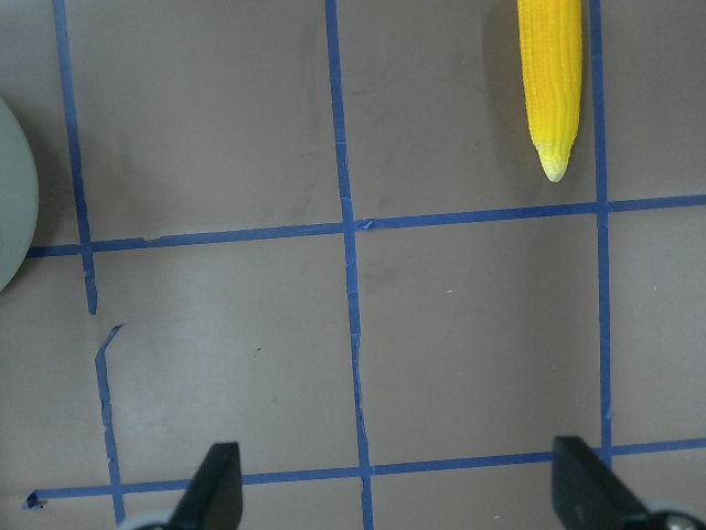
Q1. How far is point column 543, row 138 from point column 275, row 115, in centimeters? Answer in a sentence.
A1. The straight-line distance between point column 543, row 138 and point column 275, row 115 is 23.6 cm.

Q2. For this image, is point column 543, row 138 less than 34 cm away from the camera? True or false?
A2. false

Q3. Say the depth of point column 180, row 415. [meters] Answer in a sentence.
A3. Along the camera's viewing axis, point column 180, row 415 is 0.496 m out.

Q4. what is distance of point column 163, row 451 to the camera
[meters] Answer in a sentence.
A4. In camera coordinates, point column 163, row 451 has a depth of 0.500 m.

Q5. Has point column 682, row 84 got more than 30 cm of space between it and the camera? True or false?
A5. true

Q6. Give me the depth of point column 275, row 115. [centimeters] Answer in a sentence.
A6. The distance from the camera to point column 275, row 115 is 46.4 cm.

